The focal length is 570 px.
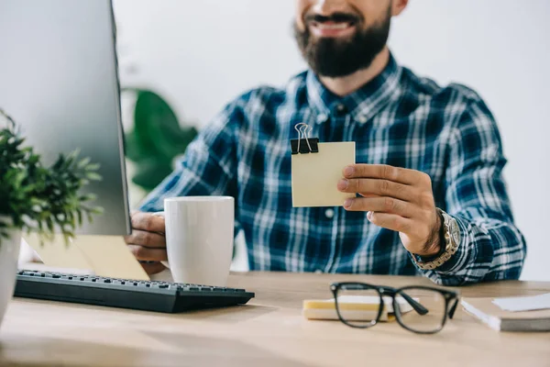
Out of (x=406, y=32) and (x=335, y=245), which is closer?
(x=335, y=245)

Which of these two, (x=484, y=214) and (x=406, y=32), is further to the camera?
(x=406, y=32)

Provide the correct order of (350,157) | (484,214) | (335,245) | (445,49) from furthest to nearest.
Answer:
(445,49) > (335,245) > (484,214) > (350,157)

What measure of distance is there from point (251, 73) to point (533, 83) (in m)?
1.33

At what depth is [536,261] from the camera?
252 centimetres

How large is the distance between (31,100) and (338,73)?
1.02 metres

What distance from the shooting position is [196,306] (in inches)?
31.8

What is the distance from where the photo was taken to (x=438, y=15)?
2.59 m

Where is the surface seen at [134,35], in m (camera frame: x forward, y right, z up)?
(3.10, -0.77, 0.81)

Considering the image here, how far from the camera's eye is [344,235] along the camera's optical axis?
1494 mm

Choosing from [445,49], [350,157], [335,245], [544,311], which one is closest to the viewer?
[544,311]

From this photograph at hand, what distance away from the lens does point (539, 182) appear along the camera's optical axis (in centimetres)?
249

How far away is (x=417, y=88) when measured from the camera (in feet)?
5.38

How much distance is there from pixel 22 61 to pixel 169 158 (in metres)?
2.05

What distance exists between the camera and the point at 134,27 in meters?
3.10

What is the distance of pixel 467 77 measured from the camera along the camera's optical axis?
2.57 m

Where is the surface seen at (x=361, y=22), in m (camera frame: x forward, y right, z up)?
(1.73, 0.27, 0.49)

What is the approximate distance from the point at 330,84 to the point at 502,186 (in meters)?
0.60

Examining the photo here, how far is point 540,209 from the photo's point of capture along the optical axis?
2.49 meters

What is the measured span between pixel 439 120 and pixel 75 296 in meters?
1.08

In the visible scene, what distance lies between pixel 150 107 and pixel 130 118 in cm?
12

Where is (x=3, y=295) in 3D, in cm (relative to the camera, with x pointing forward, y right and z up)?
(65, -31, -13)

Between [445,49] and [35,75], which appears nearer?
[35,75]
